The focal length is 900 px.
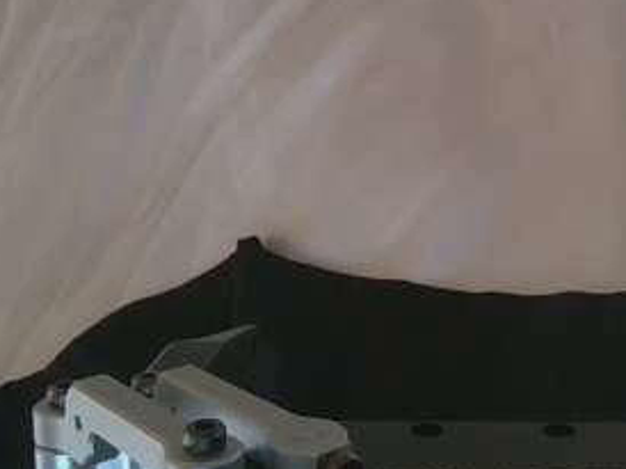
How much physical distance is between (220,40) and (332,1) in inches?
4.47

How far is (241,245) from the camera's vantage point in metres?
0.383

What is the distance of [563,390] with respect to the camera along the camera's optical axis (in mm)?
234

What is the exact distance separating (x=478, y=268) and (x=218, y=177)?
195 mm

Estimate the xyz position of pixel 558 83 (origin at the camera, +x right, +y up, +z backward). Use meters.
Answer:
(0.084, 0.051, -0.296)

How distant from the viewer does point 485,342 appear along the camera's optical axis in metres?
0.263

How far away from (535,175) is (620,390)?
0.276 feet

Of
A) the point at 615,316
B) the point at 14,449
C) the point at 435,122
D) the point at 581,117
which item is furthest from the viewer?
the point at 14,449

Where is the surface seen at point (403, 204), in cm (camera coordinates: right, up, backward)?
(3.3, 1.1, -32.2)

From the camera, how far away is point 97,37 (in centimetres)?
72.6

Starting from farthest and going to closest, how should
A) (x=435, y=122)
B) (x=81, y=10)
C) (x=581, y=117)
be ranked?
(x=81, y=10), (x=435, y=122), (x=581, y=117)

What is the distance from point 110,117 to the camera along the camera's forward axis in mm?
610

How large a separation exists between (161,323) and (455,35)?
17.2 centimetres

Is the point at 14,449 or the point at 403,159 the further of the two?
the point at 14,449

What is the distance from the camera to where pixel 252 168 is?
423 millimetres

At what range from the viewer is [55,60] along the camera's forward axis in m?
0.782

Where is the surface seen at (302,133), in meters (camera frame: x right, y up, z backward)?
(-0.004, 0.045, -0.398)

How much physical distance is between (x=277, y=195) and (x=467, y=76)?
10.4 cm

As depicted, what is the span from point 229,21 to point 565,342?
39.0 cm

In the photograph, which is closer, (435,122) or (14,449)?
(435,122)

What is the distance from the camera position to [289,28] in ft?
1.650

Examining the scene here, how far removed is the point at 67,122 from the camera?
0.654 metres
